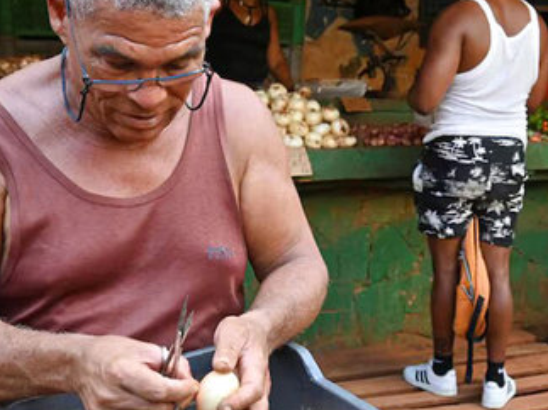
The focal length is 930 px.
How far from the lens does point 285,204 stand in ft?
6.69

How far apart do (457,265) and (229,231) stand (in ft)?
11.2

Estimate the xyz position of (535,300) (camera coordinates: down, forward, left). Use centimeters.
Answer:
(69, 656, -189)

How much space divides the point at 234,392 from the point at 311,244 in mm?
580

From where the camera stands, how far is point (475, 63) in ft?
15.8

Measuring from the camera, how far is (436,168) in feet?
16.4

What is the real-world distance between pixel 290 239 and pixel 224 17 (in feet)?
13.6

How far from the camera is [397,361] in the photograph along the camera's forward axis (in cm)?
589

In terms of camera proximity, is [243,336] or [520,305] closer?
[243,336]

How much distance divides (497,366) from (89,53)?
13.2ft

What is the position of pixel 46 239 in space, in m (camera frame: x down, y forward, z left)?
(0.07, 1.78, 0.41)

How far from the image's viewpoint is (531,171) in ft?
19.7

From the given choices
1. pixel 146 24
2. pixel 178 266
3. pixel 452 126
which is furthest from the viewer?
pixel 452 126

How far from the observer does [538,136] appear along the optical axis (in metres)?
5.97

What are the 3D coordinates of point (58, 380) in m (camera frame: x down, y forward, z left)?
(0.30, 1.64, 0.36)

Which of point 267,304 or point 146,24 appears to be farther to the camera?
point 267,304

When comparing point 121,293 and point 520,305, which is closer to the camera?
point 121,293

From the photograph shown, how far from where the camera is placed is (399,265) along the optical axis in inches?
242

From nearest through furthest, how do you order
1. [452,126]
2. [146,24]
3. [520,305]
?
[146,24]
[452,126]
[520,305]

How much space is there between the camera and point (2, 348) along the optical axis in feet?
5.48

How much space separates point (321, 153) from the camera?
5447mm

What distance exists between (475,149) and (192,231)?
328 cm

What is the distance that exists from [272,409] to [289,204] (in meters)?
0.46
